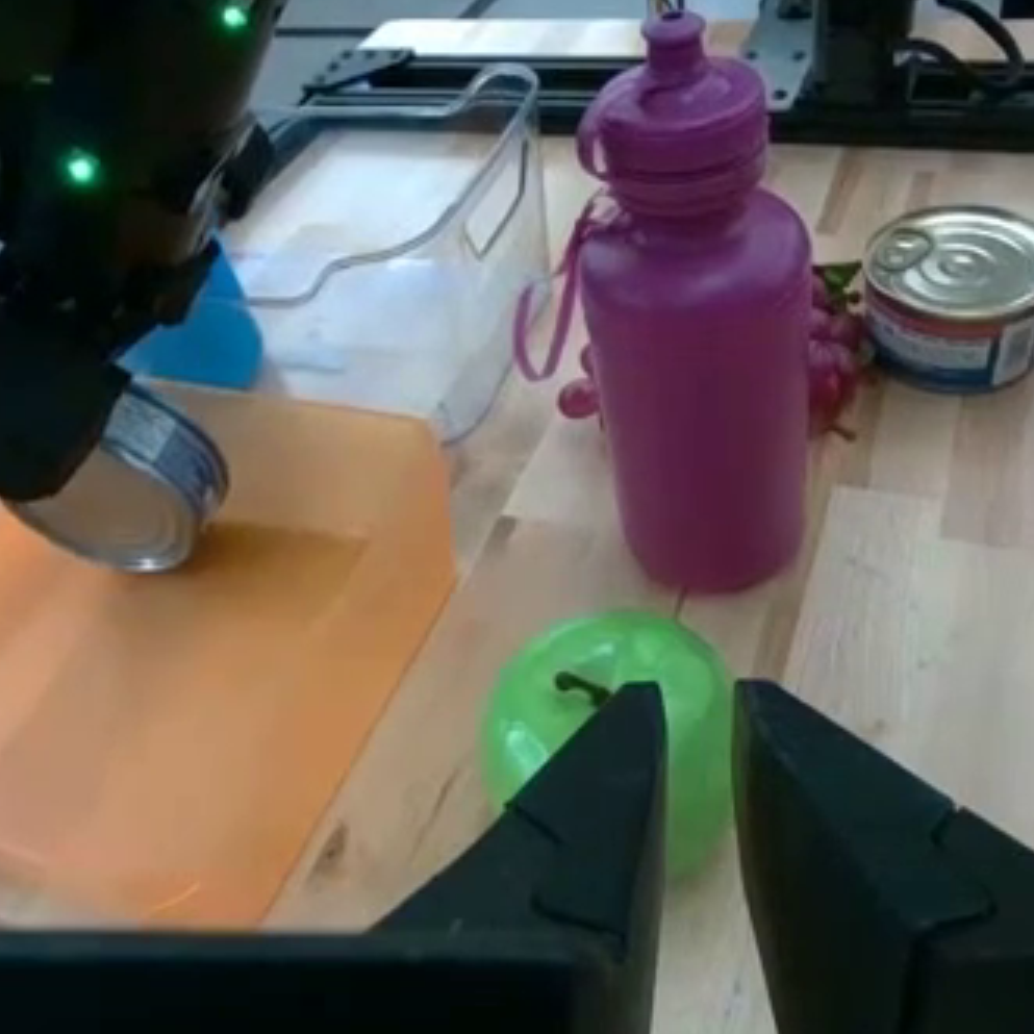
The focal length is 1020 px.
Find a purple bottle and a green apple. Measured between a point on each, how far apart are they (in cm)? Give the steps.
Purple bottle: at (685, 267), depth: about 29.0 cm
Green apple: at (610, 651), depth: about 29.0 cm
Offset in the image plane: about 11.2 cm
Depth offset = 29.0 - 29.0 = 0.0 cm
Straight-line distance = sqrt(offset in the image plane^2 + depth offset^2) = sqrt(11.2^2 + 0.0^2) = 11.2 cm
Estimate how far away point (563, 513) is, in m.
0.43
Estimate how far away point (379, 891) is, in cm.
32.1
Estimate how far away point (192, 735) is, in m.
0.37
